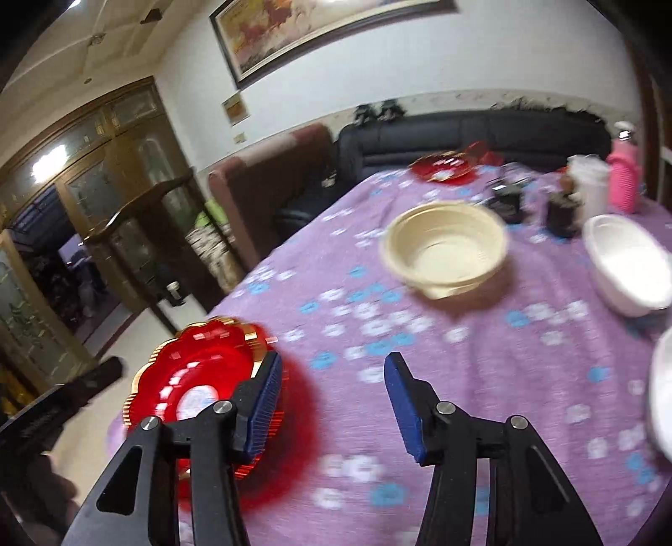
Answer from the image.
Which one is closer to the lens, pixel (255, 186) or pixel (294, 88), in this image? Reply in plain English. -> Looks like pixel (255, 186).
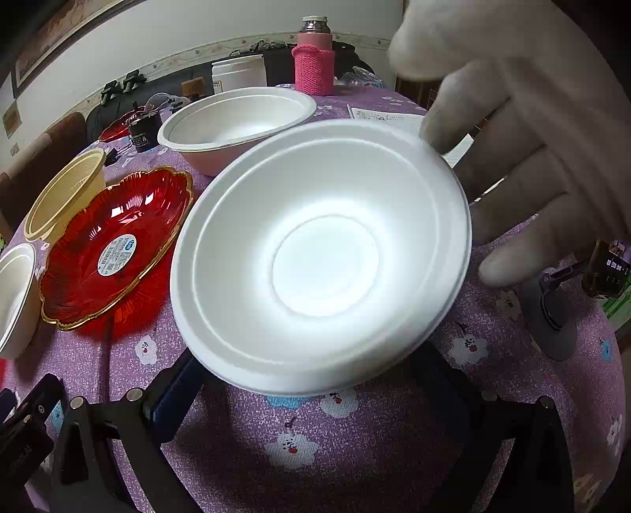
Which one is closer to the lens, pixel (273, 366) or pixel (234, 396), in this image? Reply in plain English. -> Looks like pixel (273, 366).
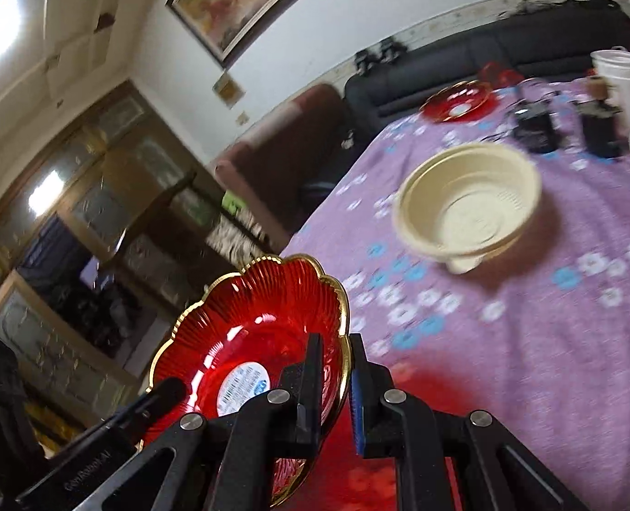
Which one is closer to the lens, pixel (377, 203) or pixel (202, 215), in this image? Reply in plain English. -> Looks like pixel (377, 203).
